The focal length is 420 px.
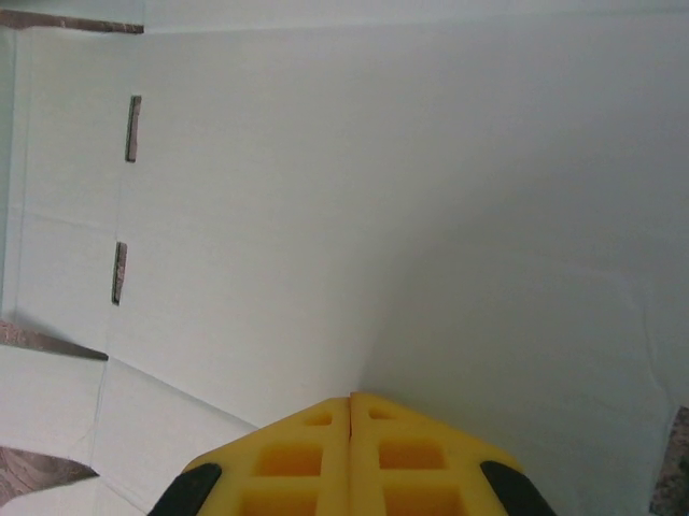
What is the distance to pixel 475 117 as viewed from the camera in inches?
3.23

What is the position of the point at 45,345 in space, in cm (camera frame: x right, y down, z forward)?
(-10.8, 3.1, 15.0)

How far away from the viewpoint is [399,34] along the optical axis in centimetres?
8.8

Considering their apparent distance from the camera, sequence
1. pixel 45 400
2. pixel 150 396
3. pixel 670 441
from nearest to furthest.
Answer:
pixel 670 441, pixel 150 396, pixel 45 400

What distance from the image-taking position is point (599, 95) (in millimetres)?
73

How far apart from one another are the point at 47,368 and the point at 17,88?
100 millimetres

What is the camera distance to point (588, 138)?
2.92 inches

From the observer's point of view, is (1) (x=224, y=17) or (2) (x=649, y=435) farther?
(1) (x=224, y=17)

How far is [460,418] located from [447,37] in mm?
78

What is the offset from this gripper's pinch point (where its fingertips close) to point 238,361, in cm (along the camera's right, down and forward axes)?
(-2.9, -0.8, 1.7)

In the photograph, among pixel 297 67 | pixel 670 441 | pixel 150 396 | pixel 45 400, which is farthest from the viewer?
pixel 45 400

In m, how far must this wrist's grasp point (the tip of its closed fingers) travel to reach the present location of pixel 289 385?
0.019

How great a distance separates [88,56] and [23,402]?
124 millimetres

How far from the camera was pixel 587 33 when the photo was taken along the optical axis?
0.074 metres

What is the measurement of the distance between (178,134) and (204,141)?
0.010 metres

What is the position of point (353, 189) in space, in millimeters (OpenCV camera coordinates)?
(2, -15, 94)

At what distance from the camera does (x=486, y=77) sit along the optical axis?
81 mm

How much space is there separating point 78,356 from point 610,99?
0.165 meters

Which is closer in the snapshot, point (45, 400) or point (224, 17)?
point (224, 17)

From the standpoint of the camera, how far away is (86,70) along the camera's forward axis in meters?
0.133

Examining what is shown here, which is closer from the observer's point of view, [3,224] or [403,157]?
[403,157]

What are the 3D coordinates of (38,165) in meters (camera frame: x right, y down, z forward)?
(-0.108, -0.033, 0.146)

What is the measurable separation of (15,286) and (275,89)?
5.07 inches

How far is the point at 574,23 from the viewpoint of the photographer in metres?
0.075

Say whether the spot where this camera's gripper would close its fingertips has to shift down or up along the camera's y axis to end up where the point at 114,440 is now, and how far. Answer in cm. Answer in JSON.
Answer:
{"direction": "down", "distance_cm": 2.3}

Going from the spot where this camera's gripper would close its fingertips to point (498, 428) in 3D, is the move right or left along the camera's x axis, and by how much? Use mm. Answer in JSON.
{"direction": "right", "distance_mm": 29}

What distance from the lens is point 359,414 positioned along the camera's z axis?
81mm
